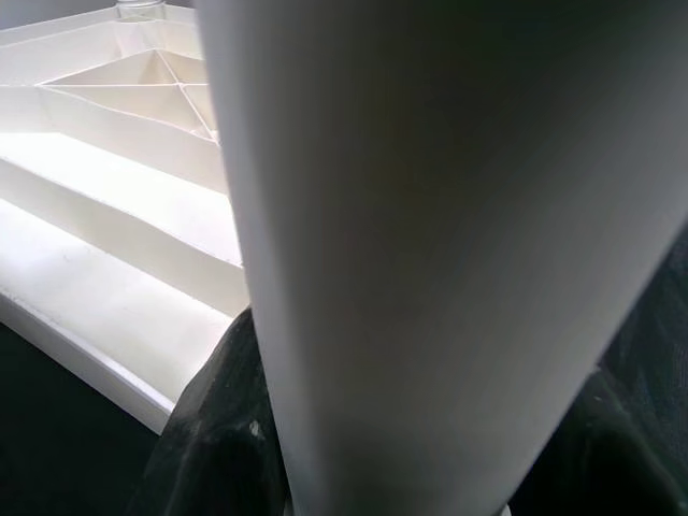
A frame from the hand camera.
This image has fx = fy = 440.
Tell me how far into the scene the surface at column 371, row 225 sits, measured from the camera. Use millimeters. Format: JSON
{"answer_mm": 49}
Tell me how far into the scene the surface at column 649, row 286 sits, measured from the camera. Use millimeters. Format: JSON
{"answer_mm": 64}
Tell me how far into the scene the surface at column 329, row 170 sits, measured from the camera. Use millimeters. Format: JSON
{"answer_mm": 47}
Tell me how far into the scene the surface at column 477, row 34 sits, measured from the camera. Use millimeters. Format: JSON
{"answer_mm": 40}
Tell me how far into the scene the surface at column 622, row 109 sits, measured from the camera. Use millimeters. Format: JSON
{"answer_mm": 43}
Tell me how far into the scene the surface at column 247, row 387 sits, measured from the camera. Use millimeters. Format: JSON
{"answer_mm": 60}
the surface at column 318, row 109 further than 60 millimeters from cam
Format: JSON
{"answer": false}
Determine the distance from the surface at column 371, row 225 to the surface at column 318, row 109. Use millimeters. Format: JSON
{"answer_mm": 14}
